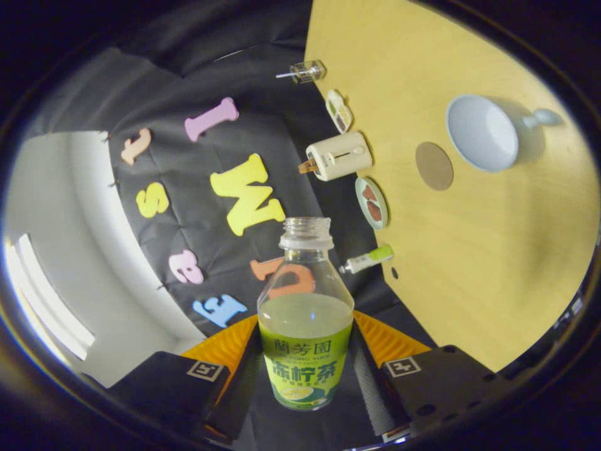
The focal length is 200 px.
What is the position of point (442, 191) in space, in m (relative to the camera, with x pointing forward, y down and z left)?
(0.324, -0.080, -0.281)

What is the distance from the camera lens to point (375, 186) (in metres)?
0.630

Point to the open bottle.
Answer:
(305, 312)

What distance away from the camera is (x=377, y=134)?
489 millimetres

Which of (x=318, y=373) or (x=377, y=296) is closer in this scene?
(x=318, y=373)

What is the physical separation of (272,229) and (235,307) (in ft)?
2.062

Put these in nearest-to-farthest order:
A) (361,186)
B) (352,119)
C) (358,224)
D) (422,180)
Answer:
(422,180), (352,119), (361,186), (358,224)

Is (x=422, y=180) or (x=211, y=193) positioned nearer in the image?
(x=422, y=180)

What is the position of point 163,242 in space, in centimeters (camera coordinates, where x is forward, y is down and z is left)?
(98.9, 11.1, 81.6)

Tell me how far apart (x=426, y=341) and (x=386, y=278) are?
0.444 meters

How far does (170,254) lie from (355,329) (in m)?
1.214

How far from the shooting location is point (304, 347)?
3.57 inches

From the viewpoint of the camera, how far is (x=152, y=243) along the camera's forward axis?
0.990m

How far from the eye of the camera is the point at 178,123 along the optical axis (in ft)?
2.543

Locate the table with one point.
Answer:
(483, 264)

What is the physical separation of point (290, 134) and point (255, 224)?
49.3 cm

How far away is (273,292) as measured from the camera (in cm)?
10.8

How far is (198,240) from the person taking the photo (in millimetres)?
963

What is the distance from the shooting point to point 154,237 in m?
0.980
